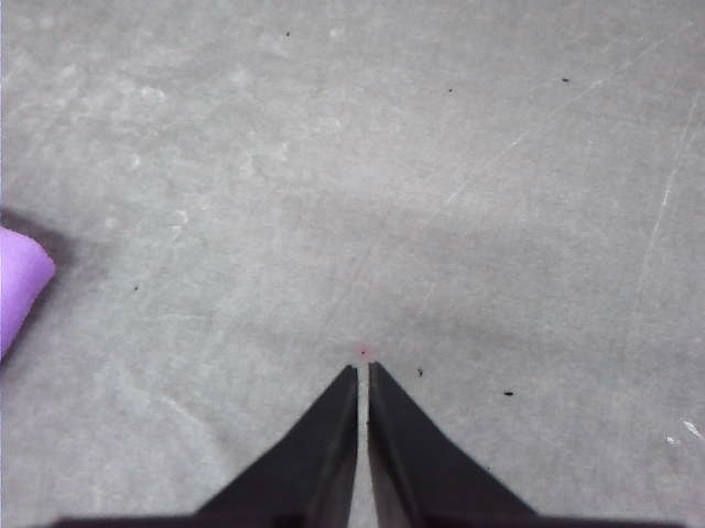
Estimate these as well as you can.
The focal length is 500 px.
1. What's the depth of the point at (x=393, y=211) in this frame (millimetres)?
349 millimetres.
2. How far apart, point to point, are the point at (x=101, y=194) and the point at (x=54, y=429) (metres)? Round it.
0.16 metres.
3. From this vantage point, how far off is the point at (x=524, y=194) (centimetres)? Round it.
35 centimetres.
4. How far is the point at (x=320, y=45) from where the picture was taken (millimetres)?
411 millimetres.
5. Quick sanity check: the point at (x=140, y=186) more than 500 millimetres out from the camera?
No.
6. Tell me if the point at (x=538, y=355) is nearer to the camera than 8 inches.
No.
